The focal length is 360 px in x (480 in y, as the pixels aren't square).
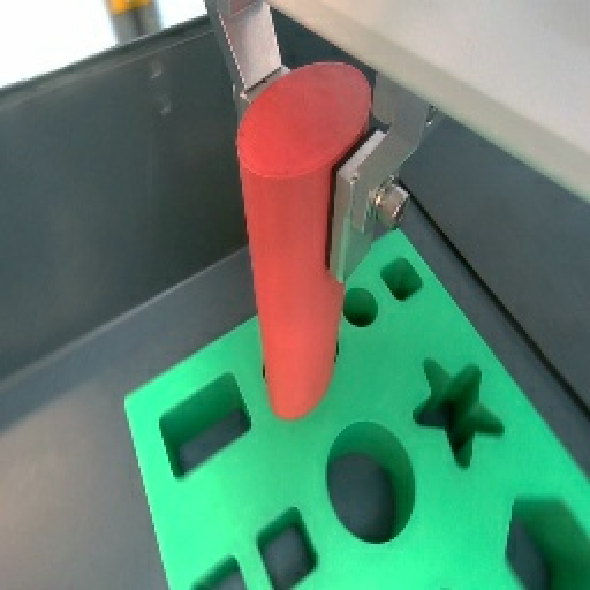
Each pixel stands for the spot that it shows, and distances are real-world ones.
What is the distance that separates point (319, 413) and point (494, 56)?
189 mm

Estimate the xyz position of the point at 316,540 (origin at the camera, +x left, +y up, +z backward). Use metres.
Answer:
(-0.016, -0.103, -0.199)

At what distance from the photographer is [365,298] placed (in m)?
0.278

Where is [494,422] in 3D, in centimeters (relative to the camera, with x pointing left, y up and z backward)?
(-13.4, -6.3, -23.2)

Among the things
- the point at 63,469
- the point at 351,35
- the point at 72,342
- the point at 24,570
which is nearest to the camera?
the point at 351,35

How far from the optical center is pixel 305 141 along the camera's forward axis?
108 millimetres

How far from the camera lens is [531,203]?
30.5 cm

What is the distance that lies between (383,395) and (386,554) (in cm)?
7.1

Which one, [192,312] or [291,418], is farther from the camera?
[192,312]

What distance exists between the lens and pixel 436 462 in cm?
21.7

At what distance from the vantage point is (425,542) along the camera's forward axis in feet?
0.650

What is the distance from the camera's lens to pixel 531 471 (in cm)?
21.4

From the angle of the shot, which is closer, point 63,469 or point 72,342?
point 63,469

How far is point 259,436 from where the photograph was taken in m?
0.224

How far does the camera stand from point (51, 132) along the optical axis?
23.6 centimetres

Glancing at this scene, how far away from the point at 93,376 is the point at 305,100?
0.856ft

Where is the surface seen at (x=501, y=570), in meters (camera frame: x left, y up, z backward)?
(-0.115, -0.112, -0.192)

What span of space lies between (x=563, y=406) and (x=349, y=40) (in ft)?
0.999

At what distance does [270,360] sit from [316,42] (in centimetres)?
22.7

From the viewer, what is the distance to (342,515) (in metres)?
0.247

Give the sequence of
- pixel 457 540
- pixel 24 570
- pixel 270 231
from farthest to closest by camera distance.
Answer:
pixel 24 570 > pixel 457 540 > pixel 270 231

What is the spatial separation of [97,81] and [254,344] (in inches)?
6.72

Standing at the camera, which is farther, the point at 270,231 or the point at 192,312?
the point at 192,312
